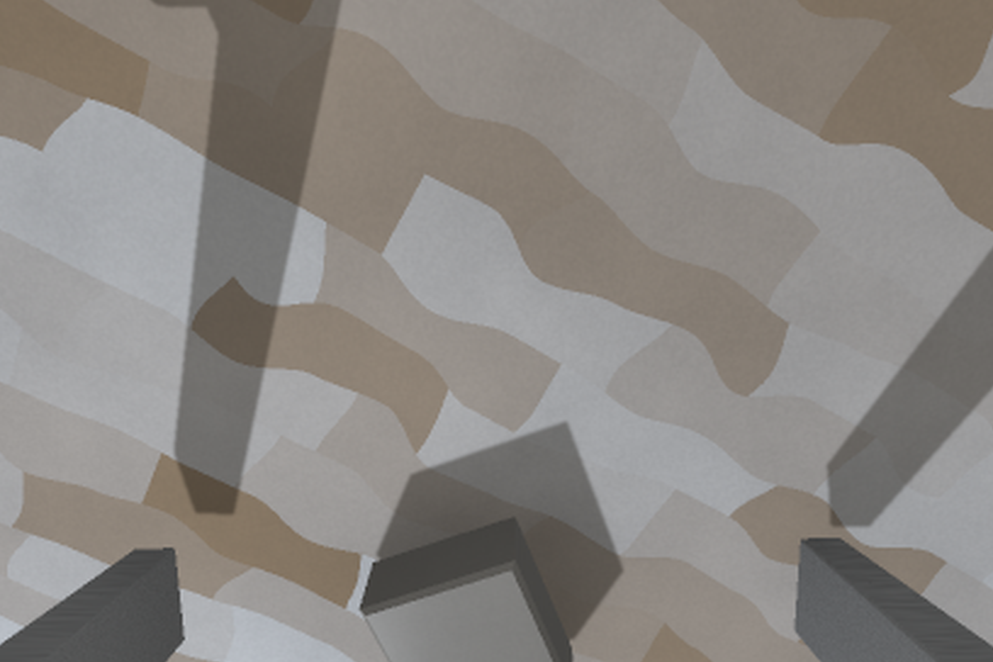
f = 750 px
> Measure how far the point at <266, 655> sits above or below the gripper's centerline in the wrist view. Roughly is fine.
0.02 m down
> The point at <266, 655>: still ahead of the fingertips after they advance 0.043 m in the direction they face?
no
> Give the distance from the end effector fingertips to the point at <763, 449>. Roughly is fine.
approximately 0.06 m
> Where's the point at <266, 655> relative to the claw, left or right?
left
